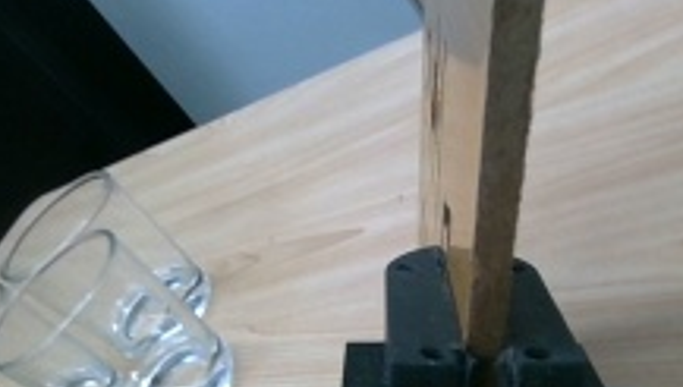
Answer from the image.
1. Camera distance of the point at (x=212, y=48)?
The camera is 184.0 centimeters from the point at (x=212, y=48).
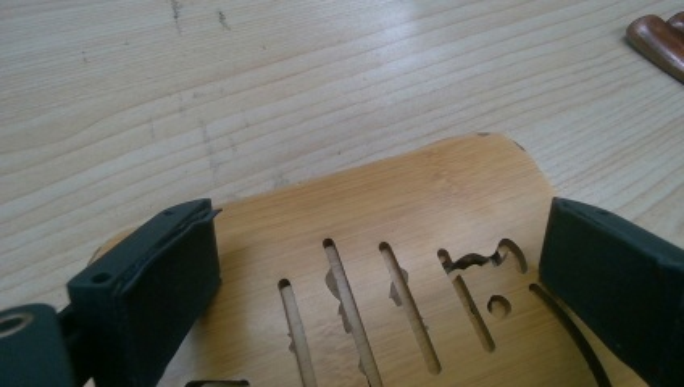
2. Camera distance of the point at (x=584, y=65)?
The camera is 15.3 centimeters from the point at (x=584, y=65).
